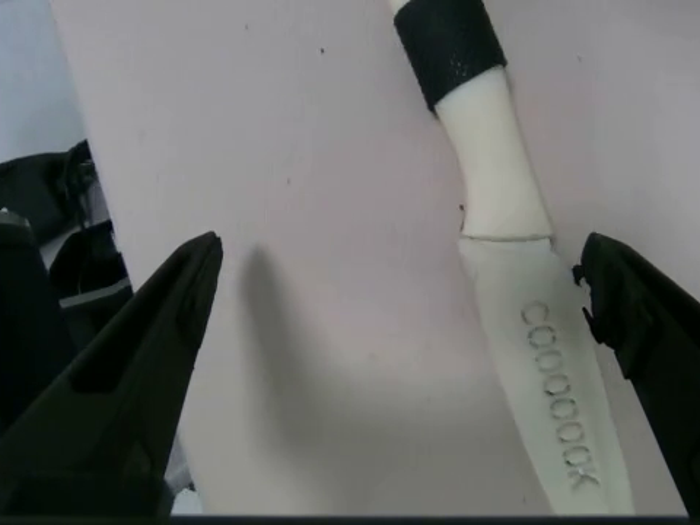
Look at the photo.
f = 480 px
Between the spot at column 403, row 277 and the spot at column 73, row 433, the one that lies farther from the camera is the spot at column 403, row 277.
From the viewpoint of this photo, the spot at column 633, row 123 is 11.3 cm away.
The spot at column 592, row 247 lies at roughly 11.0 cm from the camera.
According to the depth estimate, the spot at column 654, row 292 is 9.0 cm from the camera.
